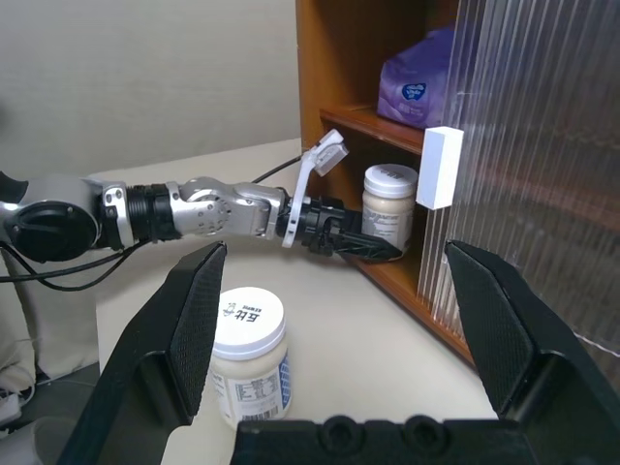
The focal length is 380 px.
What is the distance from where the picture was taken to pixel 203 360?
8.7 cm

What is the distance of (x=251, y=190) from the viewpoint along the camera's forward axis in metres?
0.391

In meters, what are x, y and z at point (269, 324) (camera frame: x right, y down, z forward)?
(-0.022, 0.059, 0.244)

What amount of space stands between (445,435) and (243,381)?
0.670 ft

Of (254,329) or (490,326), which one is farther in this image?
(254,329)

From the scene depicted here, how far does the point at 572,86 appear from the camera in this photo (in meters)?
0.196

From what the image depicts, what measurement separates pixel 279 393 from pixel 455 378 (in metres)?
0.149

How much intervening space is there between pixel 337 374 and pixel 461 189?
17.8 centimetres

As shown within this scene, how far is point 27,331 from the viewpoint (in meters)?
1.094

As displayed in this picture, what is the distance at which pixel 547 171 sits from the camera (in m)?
0.219

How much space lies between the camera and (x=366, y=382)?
312 mm

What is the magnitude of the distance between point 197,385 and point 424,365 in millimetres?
284

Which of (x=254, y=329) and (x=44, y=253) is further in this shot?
(x=44, y=253)

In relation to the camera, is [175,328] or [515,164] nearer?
[175,328]

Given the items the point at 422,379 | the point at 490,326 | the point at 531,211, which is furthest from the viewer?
the point at 422,379

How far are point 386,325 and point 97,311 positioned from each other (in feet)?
0.958

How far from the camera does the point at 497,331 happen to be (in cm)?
8.0

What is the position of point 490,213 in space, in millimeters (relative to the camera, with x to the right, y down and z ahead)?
(126, -12, 258)

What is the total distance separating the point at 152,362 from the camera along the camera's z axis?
6.8 centimetres

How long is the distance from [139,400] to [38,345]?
1.369m

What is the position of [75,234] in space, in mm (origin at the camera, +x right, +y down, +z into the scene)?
(-194, 3, 321)

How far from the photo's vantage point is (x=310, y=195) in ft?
1.567

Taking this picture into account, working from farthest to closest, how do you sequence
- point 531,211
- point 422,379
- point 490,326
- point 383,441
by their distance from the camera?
point 422,379
point 531,211
point 490,326
point 383,441
